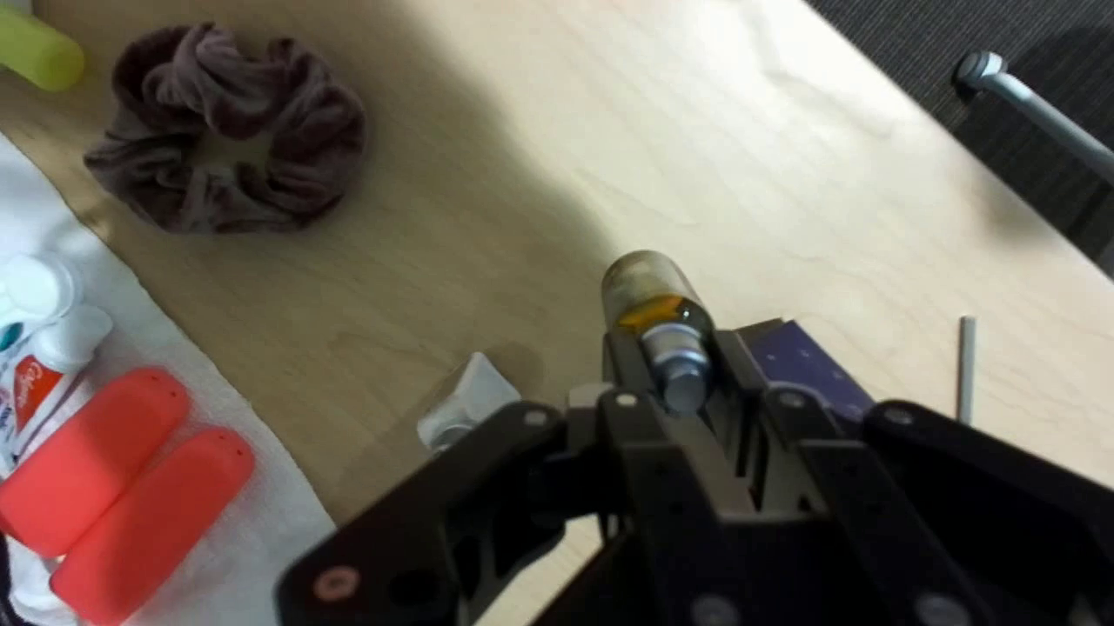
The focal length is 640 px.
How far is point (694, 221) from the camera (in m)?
0.268
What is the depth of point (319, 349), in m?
0.288
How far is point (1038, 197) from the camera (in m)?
1.001
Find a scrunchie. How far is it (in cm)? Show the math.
Pixel: (191, 88)
Edges: (209, 231), (243, 56)
Apparent size = √((243 − 209)² + (231 − 56)²) = 178 px
Physical size ≈ 6.8 cm
Depth = focal length × physical size ÷ apparent size = 640 × 6.8 ÷ 178 = 24.4 cm
